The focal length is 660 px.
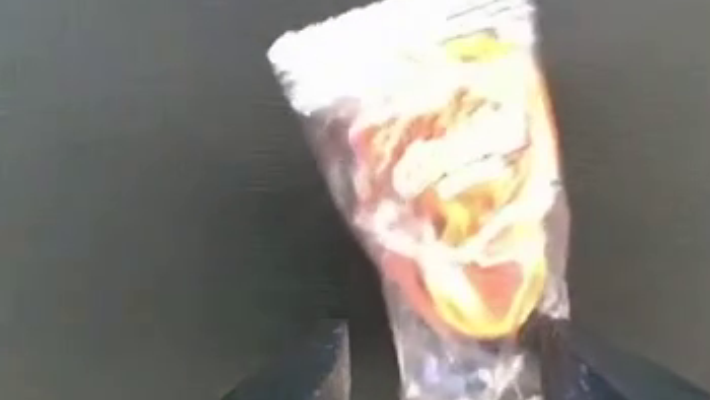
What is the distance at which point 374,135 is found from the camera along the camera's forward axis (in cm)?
9.7

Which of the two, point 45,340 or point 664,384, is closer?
point 664,384

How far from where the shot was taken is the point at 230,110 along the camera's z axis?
10.6 cm

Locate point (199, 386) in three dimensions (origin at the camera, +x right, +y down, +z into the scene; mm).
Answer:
(-27, 33, 117)

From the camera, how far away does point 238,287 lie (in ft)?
0.368

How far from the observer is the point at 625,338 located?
0.112m

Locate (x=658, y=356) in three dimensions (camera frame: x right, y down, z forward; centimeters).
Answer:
(5.4, 2.8, 11.2)

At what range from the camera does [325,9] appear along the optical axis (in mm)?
102

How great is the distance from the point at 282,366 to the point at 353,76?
42 mm

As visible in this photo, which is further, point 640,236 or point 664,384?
point 640,236

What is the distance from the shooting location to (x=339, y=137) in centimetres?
9.8

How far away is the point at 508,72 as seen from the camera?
9.4 centimetres

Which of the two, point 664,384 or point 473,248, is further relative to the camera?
point 473,248

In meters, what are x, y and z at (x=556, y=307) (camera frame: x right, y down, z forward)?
(0.032, 0.017, 0.103)

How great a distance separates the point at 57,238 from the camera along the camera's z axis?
11.1cm

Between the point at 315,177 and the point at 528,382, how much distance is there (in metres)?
0.048

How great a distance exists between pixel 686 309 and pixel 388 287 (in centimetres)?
5.4

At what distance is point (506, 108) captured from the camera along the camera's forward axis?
94 millimetres

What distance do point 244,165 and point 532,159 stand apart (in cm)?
4.5

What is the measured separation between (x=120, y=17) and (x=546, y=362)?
0.084 metres

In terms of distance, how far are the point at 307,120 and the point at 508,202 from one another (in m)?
0.033
